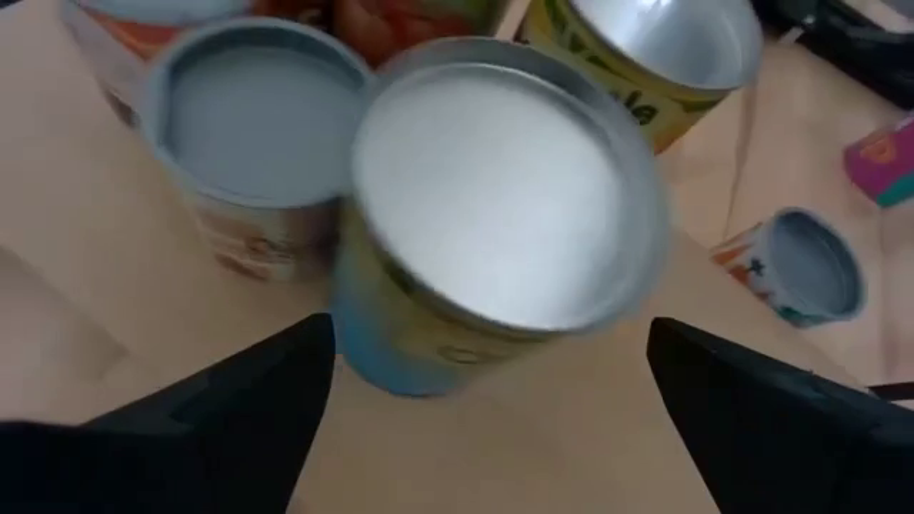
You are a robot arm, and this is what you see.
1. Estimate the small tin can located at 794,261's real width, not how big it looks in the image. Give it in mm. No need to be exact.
66 millimeters
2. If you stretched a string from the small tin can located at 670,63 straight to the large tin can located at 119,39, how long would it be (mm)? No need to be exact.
148 millimeters
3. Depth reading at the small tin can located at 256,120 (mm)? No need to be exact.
124 millimeters
